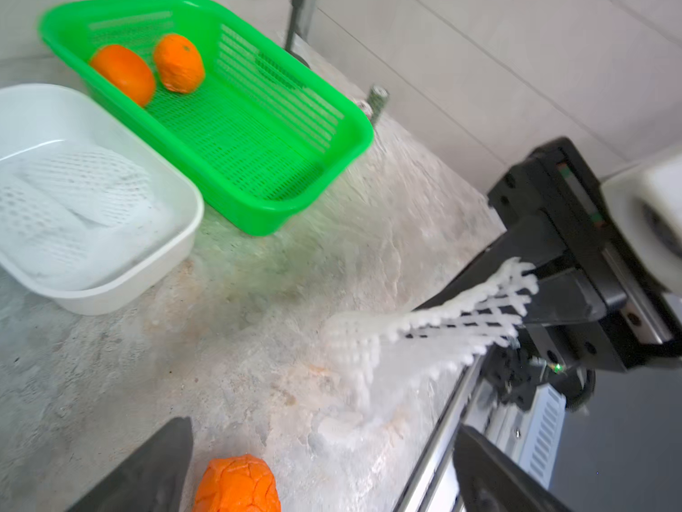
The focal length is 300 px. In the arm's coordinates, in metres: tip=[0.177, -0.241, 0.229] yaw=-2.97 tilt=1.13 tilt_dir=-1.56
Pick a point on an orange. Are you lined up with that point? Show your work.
Orange: pixel (238, 482)
Spot straight below the gripper: (254, 465)
Error right in the image ≈ -0.011 m
Error up in the image ≈ -0.009 m
Image right, in the arm's axes = (cos(yaw), sin(yaw)) = (cos(-2.97), sin(-2.97)) = (-0.985, -0.171)
Image up, in the arm's axes = (-sin(yaw), cos(yaw)) = (0.171, -0.985)
Move = error right * image right + error up * image up = -0.011 * (-0.985, -0.171) + (-0.009) * (0.171, -0.985) = (0.009, 0.011) m
Goal = tip + move = (0.177, -0.241) + (0.009, 0.011) = (0.186, -0.230) m
Length of the move = sqrt(0.009^2 + 0.011^2) = 0.014 m
Lined up (within 0.02 m)? 0.014 < 0.02, so yes
